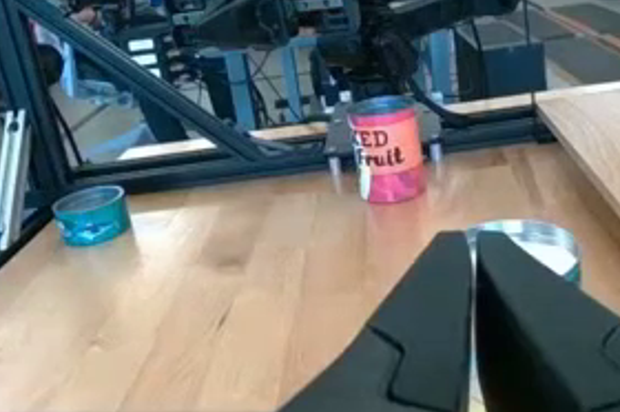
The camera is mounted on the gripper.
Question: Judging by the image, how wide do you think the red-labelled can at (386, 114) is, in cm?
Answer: About 6.1 centimeters

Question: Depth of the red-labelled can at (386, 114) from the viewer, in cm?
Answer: About 63.8 centimeters

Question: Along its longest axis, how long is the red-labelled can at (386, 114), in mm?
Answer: About 95 millimeters

